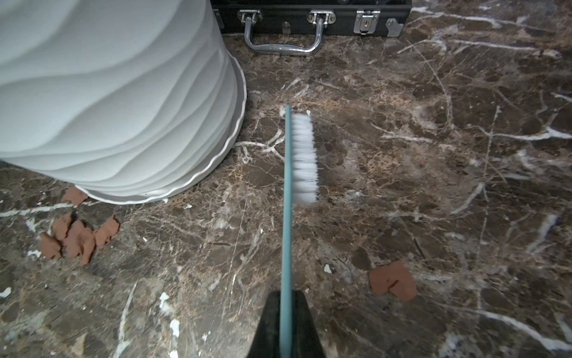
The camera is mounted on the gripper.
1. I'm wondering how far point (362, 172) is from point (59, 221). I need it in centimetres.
~32.3cm
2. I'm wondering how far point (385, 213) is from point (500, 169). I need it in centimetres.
~11.5cm
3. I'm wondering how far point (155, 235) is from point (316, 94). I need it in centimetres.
~22.7cm
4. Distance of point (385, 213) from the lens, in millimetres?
I'd estimate 185mm.
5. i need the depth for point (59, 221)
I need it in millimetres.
Estimated at 214mm.
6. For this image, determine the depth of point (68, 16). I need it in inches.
Point (68, 16) sits about 3.2in away.
